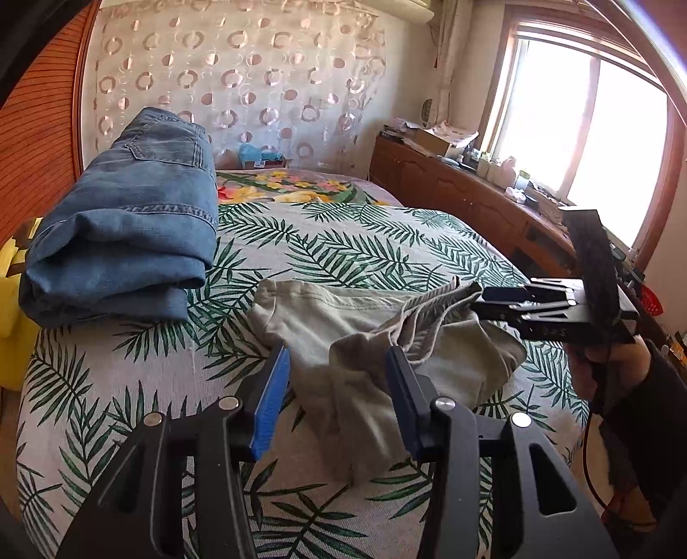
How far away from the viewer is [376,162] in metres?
2.07

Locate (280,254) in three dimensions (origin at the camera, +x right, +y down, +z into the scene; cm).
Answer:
(-6.1, -3.7, 28.4)

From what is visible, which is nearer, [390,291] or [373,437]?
[373,437]

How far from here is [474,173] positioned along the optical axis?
1.58m

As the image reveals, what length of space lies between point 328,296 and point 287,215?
18.2cm

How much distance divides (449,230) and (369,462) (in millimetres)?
431

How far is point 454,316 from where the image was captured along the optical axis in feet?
0.72

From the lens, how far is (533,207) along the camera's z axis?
1.26 metres

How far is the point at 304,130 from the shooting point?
1766mm

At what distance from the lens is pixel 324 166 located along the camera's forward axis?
2.01 metres

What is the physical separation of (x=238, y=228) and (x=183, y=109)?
178.7 cm

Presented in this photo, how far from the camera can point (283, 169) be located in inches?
52.58

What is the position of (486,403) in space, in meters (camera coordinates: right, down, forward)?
(0.128, 0.097, 0.185)

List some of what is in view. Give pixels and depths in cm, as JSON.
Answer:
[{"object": "palm-leaf bedspread", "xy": [352, 245], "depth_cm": 32.9}, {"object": "wooden sideboard", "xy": [464, 201], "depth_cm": 144.1}]

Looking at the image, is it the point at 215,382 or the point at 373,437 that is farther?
the point at 215,382

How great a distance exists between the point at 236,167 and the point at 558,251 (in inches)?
83.63

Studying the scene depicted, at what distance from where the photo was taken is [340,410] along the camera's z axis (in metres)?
0.15

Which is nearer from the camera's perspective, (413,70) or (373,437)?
(373,437)
